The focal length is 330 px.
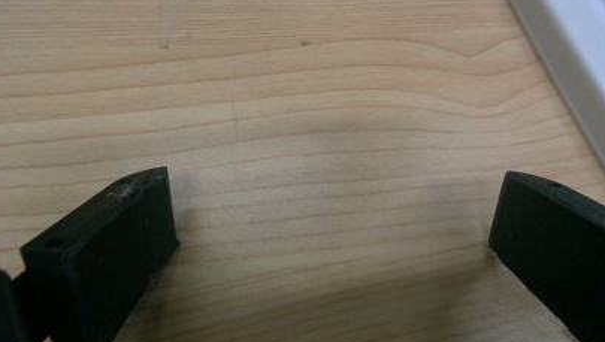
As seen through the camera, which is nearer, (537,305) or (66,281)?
(66,281)

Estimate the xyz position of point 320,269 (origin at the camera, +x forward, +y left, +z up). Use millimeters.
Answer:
(95, -5, -29)

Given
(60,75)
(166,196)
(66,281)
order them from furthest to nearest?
(60,75)
(166,196)
(66,281)

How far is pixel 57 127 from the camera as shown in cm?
11.2

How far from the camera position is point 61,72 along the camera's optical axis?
0.398 ft

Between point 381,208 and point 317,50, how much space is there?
0.068 metres

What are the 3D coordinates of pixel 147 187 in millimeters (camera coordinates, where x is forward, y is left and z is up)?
(72, 35, -4)

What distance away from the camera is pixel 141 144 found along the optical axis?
11.0 centimetres

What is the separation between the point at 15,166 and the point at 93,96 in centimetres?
3.4

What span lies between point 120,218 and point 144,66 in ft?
0.268

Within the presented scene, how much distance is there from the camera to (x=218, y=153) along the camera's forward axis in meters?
0.110

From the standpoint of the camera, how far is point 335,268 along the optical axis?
96 mm

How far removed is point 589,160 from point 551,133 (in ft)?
0.048

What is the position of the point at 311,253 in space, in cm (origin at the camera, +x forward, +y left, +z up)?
(9.7, -0.3, -2.5)

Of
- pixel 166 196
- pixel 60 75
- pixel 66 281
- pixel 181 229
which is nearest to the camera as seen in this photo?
pixel 66 281

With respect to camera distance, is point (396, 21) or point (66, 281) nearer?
point (66, 281)

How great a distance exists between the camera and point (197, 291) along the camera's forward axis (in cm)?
9.2

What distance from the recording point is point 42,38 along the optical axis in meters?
0.128

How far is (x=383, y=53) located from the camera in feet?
0.426

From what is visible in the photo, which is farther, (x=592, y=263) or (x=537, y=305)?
(x=537, y=305)

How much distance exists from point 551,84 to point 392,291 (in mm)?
105

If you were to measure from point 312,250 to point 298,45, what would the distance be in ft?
0.266

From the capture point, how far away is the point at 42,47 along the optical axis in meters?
0.126
